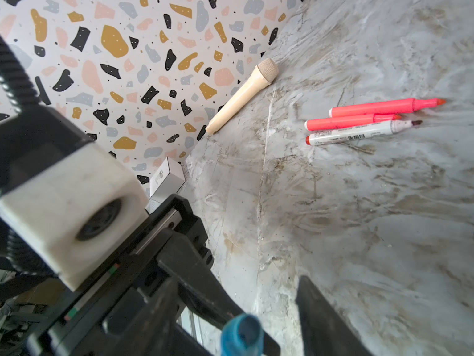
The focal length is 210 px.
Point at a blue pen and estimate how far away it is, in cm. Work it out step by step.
Location: (241, 325)
Endpoints: (221, 335), (263, 335)
Size in pixels = 263 - 221 = 42 px
Physical size ≈ 1.5 cm
Depth = focal length * physical size / size in pixels = 210 * 1.5 / 42 = 7.5 cm
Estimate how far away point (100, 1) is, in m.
0.478
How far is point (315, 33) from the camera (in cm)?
44.2
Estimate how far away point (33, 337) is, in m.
0.096
